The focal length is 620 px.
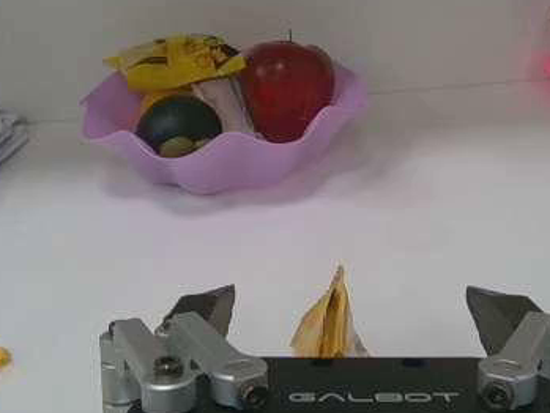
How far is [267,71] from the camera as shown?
0.461 m

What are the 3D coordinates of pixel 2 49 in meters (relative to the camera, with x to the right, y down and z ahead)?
(-0.246, -0.143, 0.568)

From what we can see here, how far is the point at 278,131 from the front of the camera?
473 millimetres

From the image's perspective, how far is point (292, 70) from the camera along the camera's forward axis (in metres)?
0.461

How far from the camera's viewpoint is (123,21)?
559mm

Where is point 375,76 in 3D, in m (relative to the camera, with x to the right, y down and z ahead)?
(0.100, -0.128, 0.596)

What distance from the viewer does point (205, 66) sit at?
1.560ft

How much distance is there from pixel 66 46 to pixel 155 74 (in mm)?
145

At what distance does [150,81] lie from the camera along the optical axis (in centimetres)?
47.4

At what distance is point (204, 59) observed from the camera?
47.7 cm

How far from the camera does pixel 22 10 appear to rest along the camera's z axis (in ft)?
1.808

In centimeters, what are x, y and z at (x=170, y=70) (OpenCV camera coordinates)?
(-7.9, -10.5, 47.3)

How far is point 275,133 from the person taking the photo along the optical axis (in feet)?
1.555
